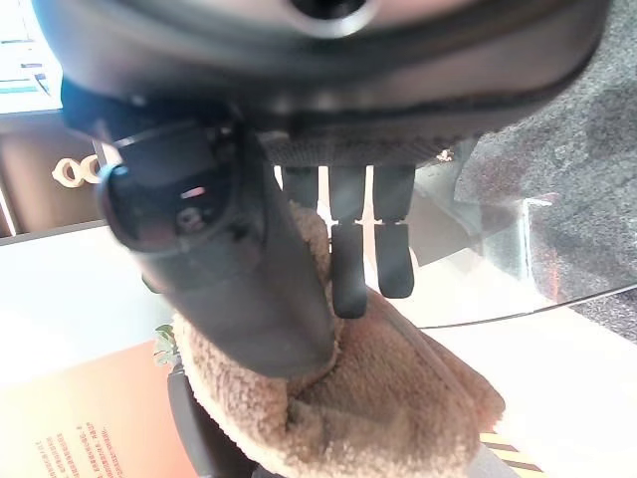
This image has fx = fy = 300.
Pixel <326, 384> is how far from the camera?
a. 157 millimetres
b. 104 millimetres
b
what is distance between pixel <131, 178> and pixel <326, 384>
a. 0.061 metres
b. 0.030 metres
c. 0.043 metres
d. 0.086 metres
d
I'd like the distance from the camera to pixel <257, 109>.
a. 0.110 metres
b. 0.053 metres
b
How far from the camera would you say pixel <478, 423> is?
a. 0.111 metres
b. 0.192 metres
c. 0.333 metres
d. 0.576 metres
a
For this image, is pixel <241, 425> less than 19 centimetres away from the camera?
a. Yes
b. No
a
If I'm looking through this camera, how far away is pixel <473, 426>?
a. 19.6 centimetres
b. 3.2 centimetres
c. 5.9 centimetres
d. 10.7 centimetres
d
